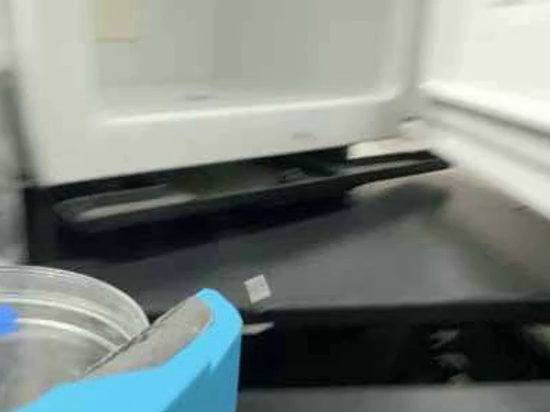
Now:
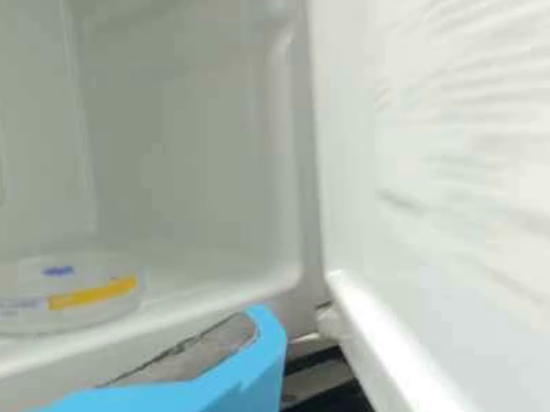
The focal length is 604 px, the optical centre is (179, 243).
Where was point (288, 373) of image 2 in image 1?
[385, 158]
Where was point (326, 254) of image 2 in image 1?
[423, 68]
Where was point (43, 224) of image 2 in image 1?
[172, 60]
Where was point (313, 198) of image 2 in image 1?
[423, 32]
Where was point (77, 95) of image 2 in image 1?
out of view
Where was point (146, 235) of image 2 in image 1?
[264, 71]
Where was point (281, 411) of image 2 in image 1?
[388, 169]
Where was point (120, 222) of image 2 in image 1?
[237, 62]
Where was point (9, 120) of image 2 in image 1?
out of view
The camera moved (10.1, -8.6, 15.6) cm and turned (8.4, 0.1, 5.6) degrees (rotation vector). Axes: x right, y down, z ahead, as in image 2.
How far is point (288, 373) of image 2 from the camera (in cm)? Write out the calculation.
Match in image 1: (385, 158)
Lens distortion: small
Corrected for the turn = (385, 158) rotated by (-8.4, -0.1, -5.6) degrees = (376, 228)
Parallax in y = 228 - 373 = -145 px
Pixels from centre = 228 - 243 = -15 px
Depth = (focal length * move down - pixels from centre * move ahead) / parallax = (604 * (-8.6) - (-15) * 15.6) / (-145) = (-5194.4 - (-234)) / (-145) = -4960.4 / (-145) = 34.2 cm
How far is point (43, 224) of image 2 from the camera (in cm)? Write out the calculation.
Match in image 1: (172, 60)
Lens distortion: small
Corrected for the turn = (172, 60) rotated by (-8.4, -0.1, -5.6) degrees = (158, 155)
Parallax in x = 158 - 43 = 115 px
Pixels from centre = 158 - 179 = -21 px
Depth = (focal length * move right - pixels from centre * move ahead) / parallax = (604 * 10.1 - (-21) * 15.6) / 115 = (6100.4 - (-327.6)) / 115 = 6428 / 115 = 55.9 cm
